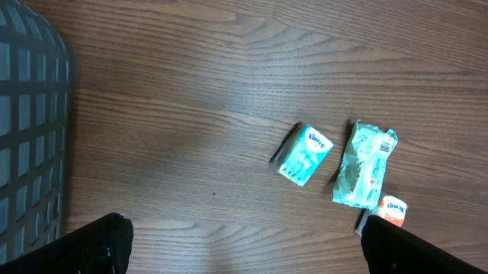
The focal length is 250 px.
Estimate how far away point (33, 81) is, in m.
0.192
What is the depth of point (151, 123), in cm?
31.5
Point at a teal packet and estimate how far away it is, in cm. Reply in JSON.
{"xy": [371, 144], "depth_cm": 34.2}
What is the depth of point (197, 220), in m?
0.349
